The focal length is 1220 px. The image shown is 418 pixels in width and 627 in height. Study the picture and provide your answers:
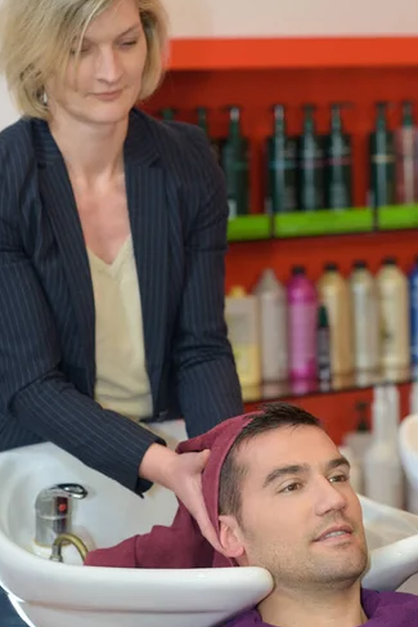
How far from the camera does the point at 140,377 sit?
198 centimetres

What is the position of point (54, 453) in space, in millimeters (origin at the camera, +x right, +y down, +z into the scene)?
(-240, 218, 1908)

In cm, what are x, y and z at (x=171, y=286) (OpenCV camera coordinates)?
(-6, -4, 197)

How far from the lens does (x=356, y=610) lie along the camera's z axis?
1.61m

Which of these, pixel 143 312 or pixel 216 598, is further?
pixel 143 312

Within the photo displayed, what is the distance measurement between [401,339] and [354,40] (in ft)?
2.69

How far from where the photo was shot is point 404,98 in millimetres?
3419

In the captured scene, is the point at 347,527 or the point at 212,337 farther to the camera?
the point at 212,337

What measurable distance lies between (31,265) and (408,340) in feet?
5.59

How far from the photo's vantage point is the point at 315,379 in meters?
3.23

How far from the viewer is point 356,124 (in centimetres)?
335

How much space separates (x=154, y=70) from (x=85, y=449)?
0.63 m

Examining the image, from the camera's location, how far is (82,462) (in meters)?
1.88

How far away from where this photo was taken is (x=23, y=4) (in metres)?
1.81

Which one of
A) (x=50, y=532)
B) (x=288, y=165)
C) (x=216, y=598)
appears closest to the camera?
(x=216, y=598)

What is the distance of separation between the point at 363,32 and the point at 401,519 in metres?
1.80

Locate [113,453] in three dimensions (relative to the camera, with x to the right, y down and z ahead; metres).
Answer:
(-0.14, 0.20, 1.78)

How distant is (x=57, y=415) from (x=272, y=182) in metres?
1.47

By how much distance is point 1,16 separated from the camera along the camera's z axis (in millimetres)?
1867

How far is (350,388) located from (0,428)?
146 cm

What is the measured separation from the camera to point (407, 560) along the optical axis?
163 cm

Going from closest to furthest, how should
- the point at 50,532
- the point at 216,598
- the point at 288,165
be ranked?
the point at 216,598
the point at 50,532
the point at 288,165

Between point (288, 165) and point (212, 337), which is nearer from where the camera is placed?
point (212, 337)
